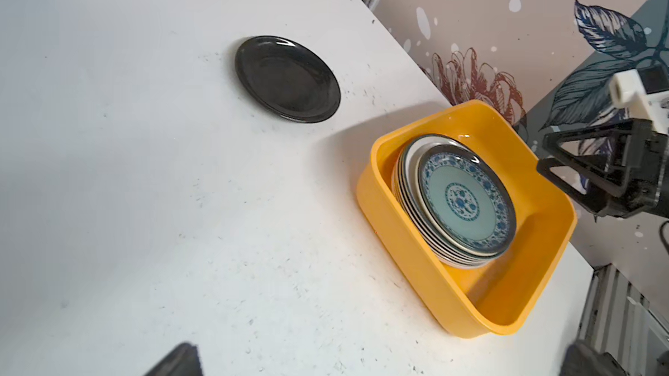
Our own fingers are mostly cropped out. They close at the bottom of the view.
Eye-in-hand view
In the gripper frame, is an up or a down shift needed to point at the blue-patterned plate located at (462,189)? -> down
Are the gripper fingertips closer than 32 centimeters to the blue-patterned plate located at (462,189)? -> no
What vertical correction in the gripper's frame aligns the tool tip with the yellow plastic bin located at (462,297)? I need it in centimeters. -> 21.2 centimeters down
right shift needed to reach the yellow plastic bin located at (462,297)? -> yes
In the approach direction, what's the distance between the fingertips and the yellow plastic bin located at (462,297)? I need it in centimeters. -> approx. 21.2 centimeters
